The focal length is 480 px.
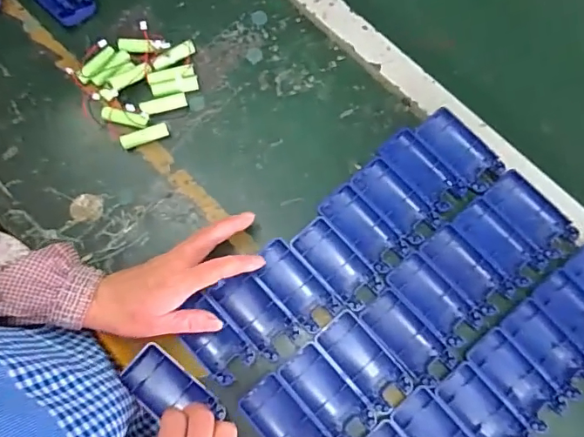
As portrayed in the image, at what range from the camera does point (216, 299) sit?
469 mm

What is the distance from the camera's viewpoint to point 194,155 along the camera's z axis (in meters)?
0.52

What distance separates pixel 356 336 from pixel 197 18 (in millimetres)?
395

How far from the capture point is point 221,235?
1.464ft

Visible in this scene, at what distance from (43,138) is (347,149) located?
0.32 m

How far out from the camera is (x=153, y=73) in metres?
0.53

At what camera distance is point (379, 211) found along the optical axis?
1.621 feet

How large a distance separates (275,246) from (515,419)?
0.27 m

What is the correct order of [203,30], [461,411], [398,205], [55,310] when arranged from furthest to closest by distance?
[203,30] > [398,205] > [461,411] > [55,310]

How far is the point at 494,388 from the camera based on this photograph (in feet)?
1.48

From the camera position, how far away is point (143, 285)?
16.74 inches

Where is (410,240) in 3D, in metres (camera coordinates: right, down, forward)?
(0.118, 0.022, 0.485)

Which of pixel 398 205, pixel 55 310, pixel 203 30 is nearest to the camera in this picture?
pixel 55 310

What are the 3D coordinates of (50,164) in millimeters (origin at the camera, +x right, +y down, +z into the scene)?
(-253, -56, 508)

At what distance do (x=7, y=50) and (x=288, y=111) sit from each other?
322 mm

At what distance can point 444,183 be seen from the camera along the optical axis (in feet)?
1.67

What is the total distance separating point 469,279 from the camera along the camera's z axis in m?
0.48

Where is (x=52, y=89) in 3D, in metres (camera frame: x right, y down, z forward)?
(-0.262, -0.142, 0.530)

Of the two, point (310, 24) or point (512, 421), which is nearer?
point (512, 421)

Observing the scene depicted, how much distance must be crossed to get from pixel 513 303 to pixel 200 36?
1.451ft

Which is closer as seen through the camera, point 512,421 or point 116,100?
point 512,421

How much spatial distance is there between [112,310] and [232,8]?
367mm

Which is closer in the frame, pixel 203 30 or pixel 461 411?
pixel 461 411
